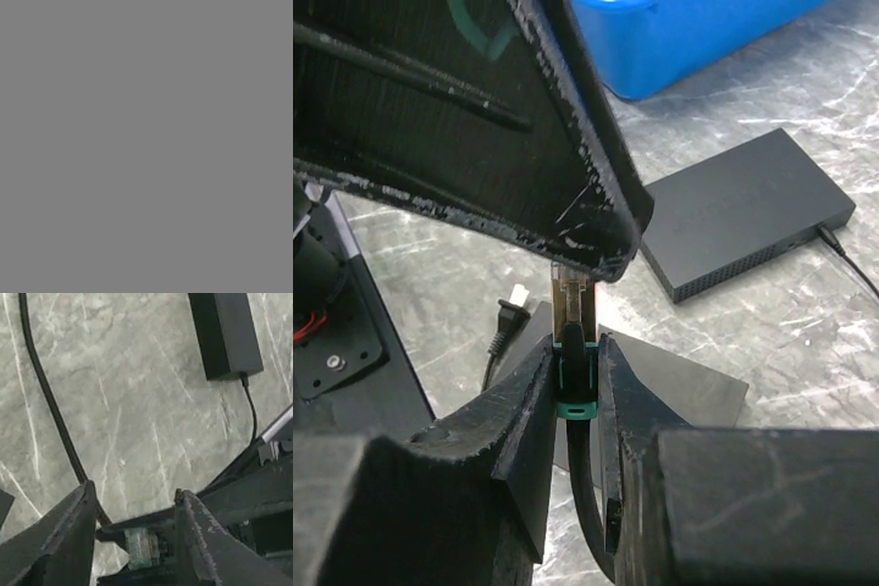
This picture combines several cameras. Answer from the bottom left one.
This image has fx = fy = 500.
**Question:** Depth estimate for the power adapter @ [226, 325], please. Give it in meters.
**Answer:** approx. 0.511 meters

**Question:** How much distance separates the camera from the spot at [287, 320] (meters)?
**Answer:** approx. 0.656 meters

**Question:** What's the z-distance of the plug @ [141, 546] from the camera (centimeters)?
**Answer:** approx. 16.9 centimeters

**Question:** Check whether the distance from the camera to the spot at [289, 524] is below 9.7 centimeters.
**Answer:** no

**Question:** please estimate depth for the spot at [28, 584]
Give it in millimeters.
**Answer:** approx. 82 millimeters

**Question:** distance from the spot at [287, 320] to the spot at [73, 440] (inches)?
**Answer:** approx. 15.0 inches

